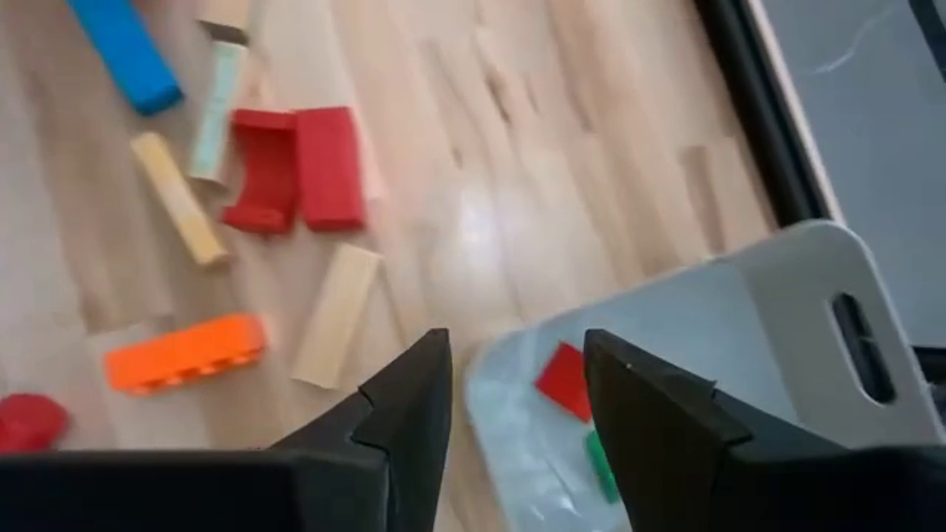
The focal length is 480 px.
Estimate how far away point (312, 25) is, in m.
0.29
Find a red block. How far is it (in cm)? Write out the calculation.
Pixel: (327, 139)
Opposite edges: (326, 108), (334, 229)
Size in pixels = √((334 − 326)² + (229 − 108)²) = 121 px
Real size ≈ 6.5 cm
Distance from the camera = focal length × real size / size in pixels = 480 × 6.5 / 121 = 25.8 cm
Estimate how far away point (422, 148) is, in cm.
28.6
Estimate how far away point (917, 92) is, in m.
1.33
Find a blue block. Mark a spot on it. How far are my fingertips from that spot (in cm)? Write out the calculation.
Where the fingertips would meet: at (526, 351), depth ≈ 10.9 cm
Blue block: at (123, 49), depth ≈ 26.0 cm
Forward = object depth − fingertip depth = 26.0 − 10.9 = 15.1 cm
Right of the fingertips ≈ -20.7 cm
Down from the fingertips ≈ -13.9 cm
Total distance = √(forward² + right² + down²) = √(15.1² + (-20.7)² + (-13.9)²) = 29.1 cm
